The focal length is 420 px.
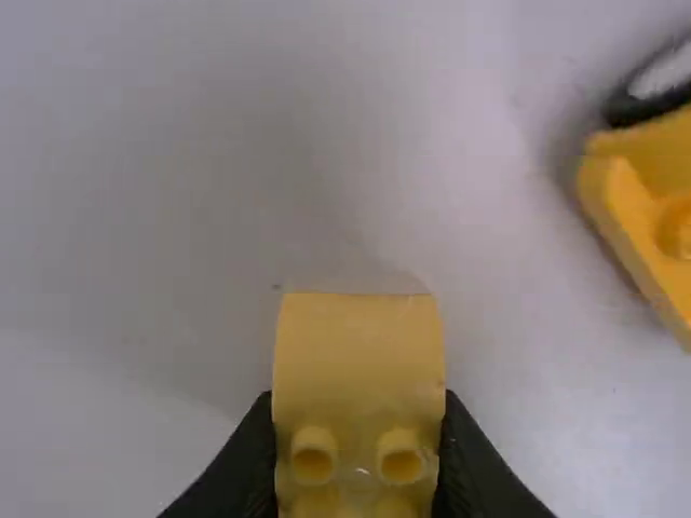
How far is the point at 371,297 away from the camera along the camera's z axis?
0.088 metres

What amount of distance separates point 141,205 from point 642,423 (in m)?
0.125

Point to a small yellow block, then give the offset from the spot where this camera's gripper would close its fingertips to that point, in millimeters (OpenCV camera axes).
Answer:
[358, 345], offset (0, -20, -19)

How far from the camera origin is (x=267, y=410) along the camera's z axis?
0.254 feet

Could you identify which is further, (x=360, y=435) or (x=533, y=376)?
(x=533, y=376)

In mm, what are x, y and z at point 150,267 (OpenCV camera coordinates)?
(-43, 1, 88)

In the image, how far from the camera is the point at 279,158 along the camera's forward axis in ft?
0.269

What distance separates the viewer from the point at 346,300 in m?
0.085

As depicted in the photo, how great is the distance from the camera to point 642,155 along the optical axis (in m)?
0.066

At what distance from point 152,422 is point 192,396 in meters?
0.013

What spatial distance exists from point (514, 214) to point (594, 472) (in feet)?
0.237

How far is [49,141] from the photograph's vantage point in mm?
81

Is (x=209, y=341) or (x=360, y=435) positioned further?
(x=209, y=341)

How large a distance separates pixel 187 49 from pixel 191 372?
0.222 ft

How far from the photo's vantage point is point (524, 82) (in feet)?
0.258

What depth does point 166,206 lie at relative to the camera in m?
0.085

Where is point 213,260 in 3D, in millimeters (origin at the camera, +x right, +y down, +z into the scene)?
(-30, -1, 88)
